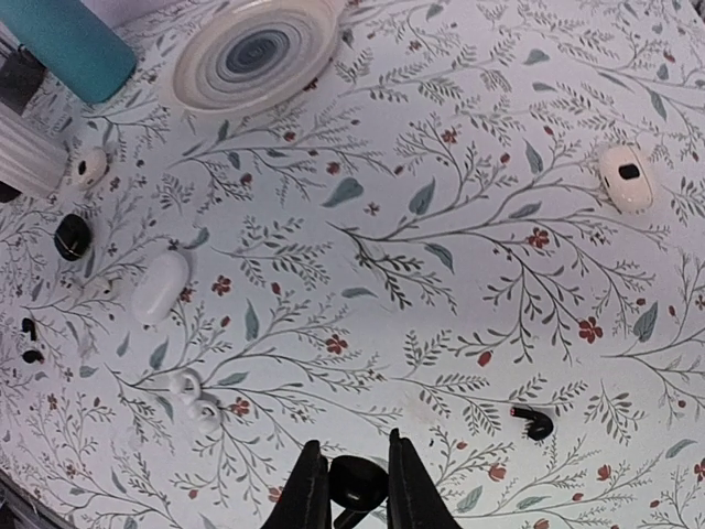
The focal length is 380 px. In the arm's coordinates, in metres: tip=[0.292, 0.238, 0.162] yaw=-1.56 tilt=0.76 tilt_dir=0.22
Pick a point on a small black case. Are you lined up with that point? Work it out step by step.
Small black case: at (72, 237)
Going straight down, the gripper lands at: (402, 406)
Error right in the picture ≈ -0.326 m
Error up in the picture ≈ 0.146 m
Picture right, in the arm's axes = (cos(yaw), sin(yaw)) = (cos(-1.56), sin(-1.56)) = (0.011, -1.000)
Picture up, in the arm's axes = (-sin(yaw), cos(yaw)) = (1.000, 0.011)
Move = error right · picture right + error up · picture up = -0.326 · (0.011, -1.000) + 0.146 · (1.000, 0.011) = (0.142, 0.328) m
Target = tip + move = (0.292, 0.238) + (0.142, 0.328) = (0.434, 0.566) m
Length of the move = √(0.142² + 0.328²) = 0.357 m
Lined up (within 0.02 m)? 0.357 ≥ 0.02, so no
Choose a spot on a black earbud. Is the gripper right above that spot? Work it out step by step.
Black earbud: at (540, 429)
Going straight down, the gripper lands at: (402, 406)
Error right in the picture ≈ 0.091 m
Error up in the picture ≈ -0.022 m
Picture right, in the arm's axes = (cos(yaw), sin(yaw)) = (cos(-1.56), sin(-1.56)) = (0.011, -1.000)
Picture up, in the arm's axes = (-sin(yaw), cos(yaw)) = (1.000, 0.011)
Move = error right · picture right + error up · picture up = 0.091 · (0.011, -1.000) + (-0.022) · (1.000, 0.011) = (-0.021, -0.091) m
Target = tip + move = (0.292, 0.238) + (-0.021, -0.091) = (0.271, 0.147) m
Length of the move = √((-0.021)² + (-0.091)²) = 0.093 m
Lined up (within 0.02 m)? 0.093 ≥ 0.02, so no
